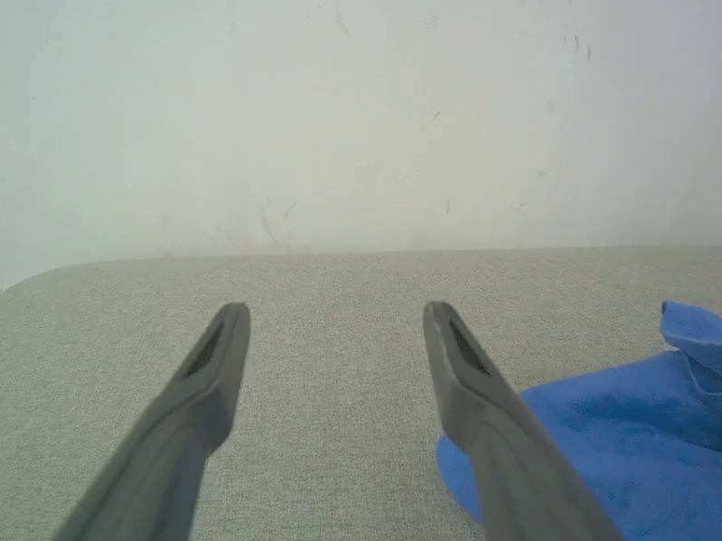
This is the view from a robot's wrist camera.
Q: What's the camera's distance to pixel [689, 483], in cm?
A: 20.3 centimetres
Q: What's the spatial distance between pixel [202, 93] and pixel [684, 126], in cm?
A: 64.0 centimetres
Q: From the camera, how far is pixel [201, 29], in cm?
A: 50.1 centimetres
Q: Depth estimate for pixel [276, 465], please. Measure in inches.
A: 10.7 inches
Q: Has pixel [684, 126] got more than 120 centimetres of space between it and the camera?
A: Nope
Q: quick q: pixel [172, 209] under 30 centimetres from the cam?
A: Nope
